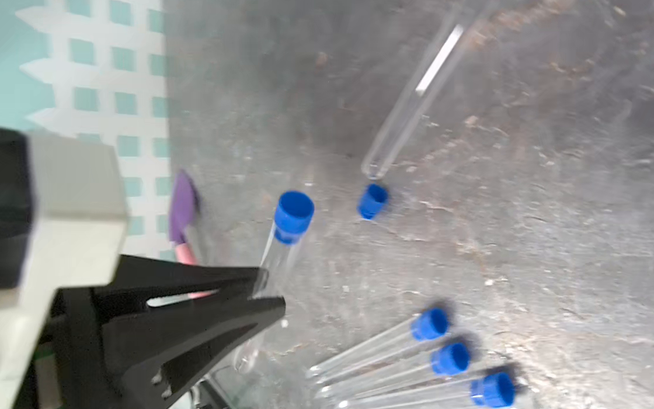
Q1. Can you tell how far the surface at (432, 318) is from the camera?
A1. 21.2 cm from the camera.

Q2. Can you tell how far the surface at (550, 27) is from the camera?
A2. 16.6 cm from the camera.

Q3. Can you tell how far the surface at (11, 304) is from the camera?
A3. 11.5 cm from the camera.

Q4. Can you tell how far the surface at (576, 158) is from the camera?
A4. 15.7 cm from the camera.

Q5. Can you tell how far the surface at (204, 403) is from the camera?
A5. 55.4 cm from the camera.

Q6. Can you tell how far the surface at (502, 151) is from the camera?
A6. 18.5 cm from the camera.

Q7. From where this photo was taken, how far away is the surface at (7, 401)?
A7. Around 14.5 cm.

